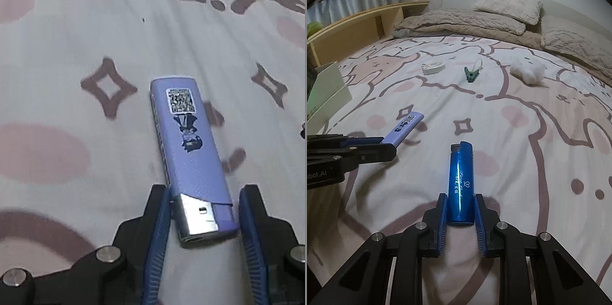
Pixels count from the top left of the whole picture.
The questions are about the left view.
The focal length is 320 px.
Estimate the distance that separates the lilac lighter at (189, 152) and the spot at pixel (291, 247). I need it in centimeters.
About 6.0 cm, straight-line.

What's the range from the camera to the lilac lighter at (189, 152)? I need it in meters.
About 0.129 m from the camera.

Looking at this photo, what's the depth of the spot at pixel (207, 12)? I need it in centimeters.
It's 20.2 cm away.

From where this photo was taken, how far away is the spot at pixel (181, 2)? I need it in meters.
Looks like 0.200 m.

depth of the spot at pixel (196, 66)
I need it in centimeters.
It's about 16.9 cm away.

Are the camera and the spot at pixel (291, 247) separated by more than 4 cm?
Yes

